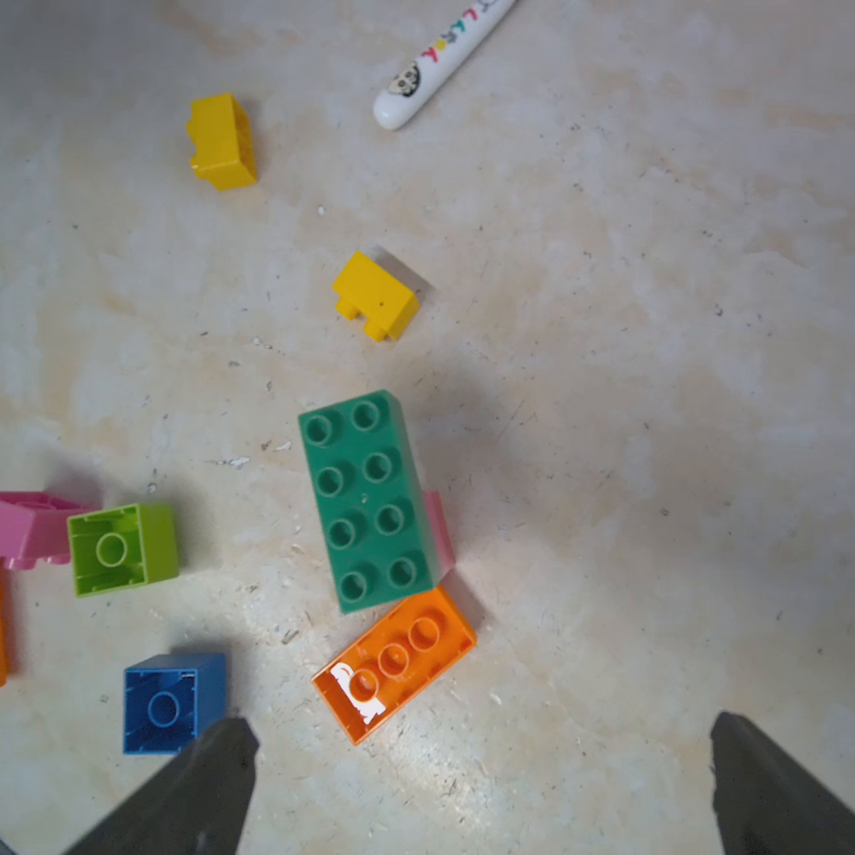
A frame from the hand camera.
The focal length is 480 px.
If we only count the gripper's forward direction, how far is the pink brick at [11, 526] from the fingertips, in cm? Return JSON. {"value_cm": 9.6}
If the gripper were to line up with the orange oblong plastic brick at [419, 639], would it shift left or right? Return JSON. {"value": "left"}
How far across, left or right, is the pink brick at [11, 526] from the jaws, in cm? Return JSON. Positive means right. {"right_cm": -19.0}
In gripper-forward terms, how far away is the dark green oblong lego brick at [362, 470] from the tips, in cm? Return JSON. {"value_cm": 7.6}
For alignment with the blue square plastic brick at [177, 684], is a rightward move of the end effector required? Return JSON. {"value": false}
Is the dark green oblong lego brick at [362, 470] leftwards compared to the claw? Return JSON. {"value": true}
